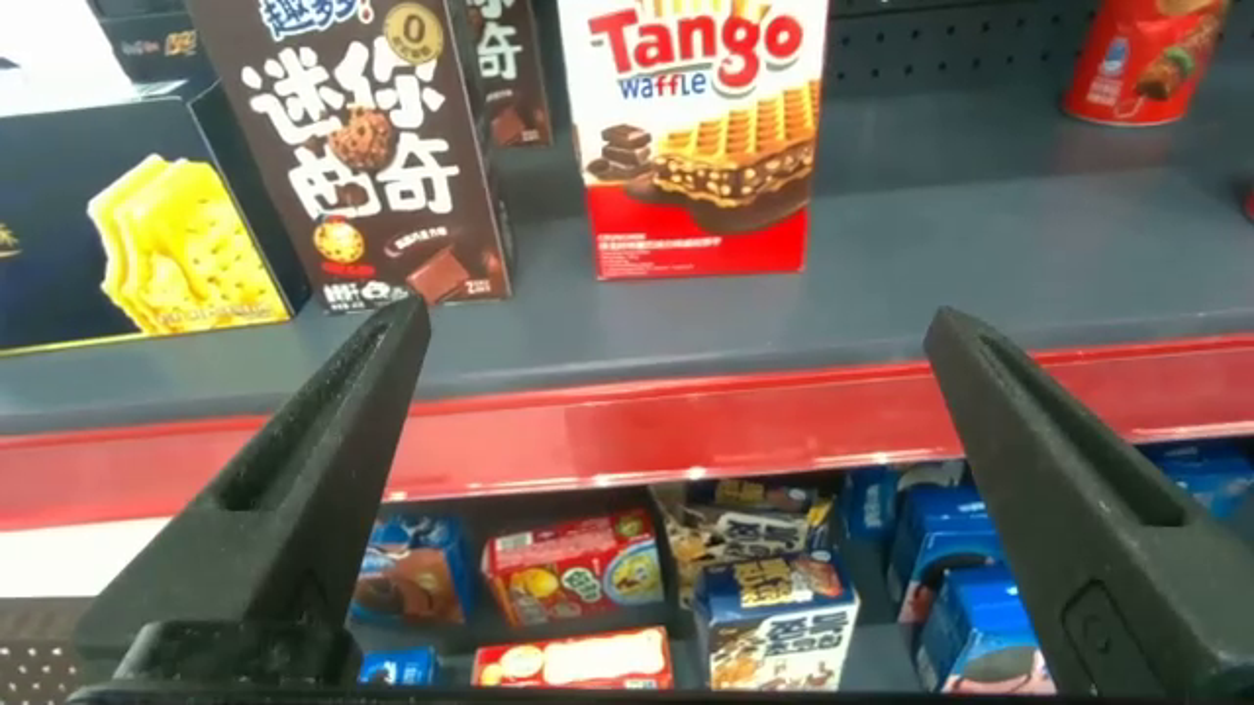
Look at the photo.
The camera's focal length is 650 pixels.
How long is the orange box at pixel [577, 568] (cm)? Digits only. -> 15.1
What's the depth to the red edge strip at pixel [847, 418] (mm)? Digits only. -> 259
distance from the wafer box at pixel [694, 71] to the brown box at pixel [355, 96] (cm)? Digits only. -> 12.7
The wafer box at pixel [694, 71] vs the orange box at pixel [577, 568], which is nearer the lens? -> wafer box
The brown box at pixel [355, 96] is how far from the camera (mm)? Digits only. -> 238
